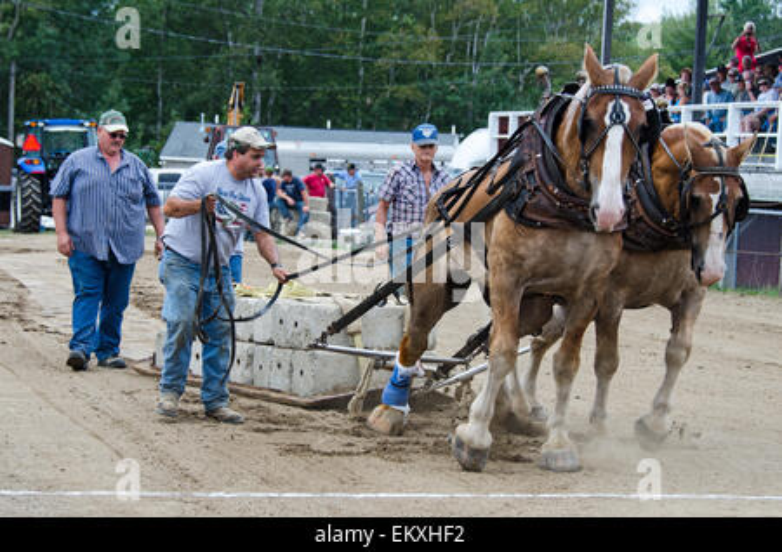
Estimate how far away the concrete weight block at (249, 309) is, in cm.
864.8
